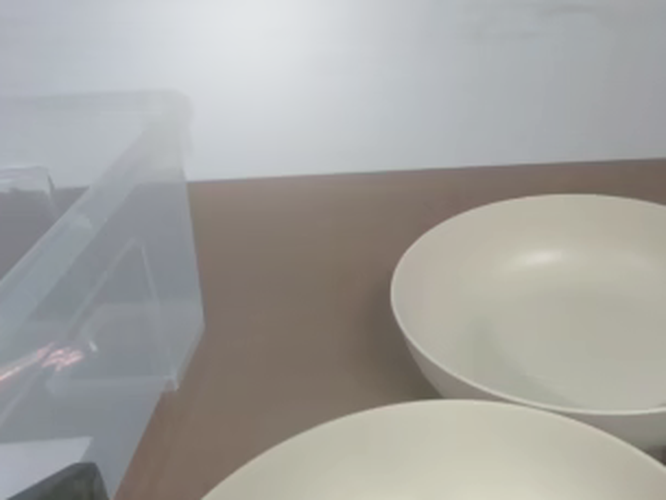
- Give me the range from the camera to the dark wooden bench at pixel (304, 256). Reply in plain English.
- 0.509 m.
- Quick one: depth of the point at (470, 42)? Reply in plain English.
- That's 0.572 m.
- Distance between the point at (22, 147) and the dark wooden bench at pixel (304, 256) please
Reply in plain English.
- Straight line: 0.184 m.
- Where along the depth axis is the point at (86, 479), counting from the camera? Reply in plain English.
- Around 0.098 m.
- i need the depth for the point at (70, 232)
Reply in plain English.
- 0.279 m from the camera.
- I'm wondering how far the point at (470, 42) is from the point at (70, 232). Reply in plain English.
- About 0.396 m, straight-line.
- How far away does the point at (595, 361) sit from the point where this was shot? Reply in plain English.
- Maybe 0.368 m.
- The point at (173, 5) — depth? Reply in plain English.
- 0.587 m.
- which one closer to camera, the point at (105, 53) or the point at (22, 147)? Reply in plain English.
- That's the point at (22, 147).
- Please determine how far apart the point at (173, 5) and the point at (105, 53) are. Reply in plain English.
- Straight line: 0.071 m.
